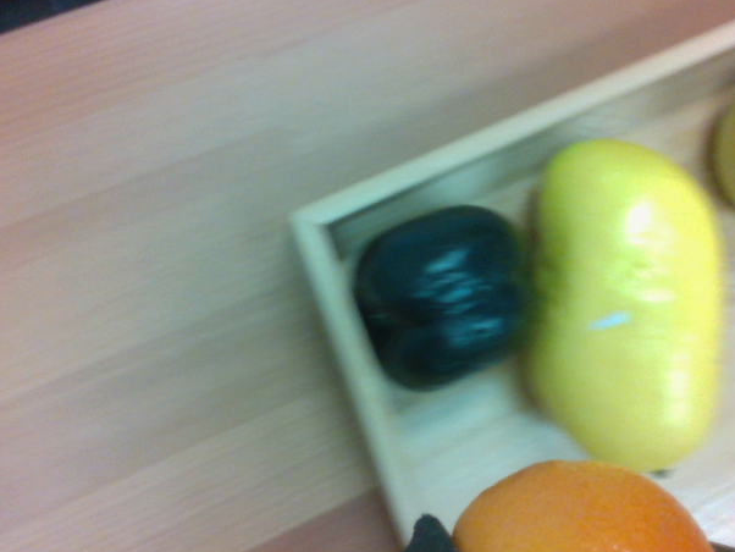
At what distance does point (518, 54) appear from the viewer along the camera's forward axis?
30.8 centimetres

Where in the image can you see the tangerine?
(585, 515)

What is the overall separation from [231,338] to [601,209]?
140 millimetres

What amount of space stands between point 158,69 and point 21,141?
0.184ft

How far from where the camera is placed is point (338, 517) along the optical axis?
281 millimetres

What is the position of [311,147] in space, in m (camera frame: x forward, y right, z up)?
(0.290, -0.022, 0.051)

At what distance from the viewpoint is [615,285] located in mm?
236

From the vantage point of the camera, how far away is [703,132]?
0.300 metres

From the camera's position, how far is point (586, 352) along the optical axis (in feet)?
0.788

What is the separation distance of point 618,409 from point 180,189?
174 mm

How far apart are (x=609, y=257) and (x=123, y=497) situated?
0.189m

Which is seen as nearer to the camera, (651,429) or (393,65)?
(651,429)

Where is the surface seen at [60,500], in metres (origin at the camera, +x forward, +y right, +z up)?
(0.265, -0.109, -0.079)

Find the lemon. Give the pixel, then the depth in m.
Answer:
(624,303), 0.236 m

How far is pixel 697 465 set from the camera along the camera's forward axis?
30.1 centimetres

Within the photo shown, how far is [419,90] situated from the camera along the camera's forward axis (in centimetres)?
30.0

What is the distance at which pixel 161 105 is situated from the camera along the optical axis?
0.926 feet
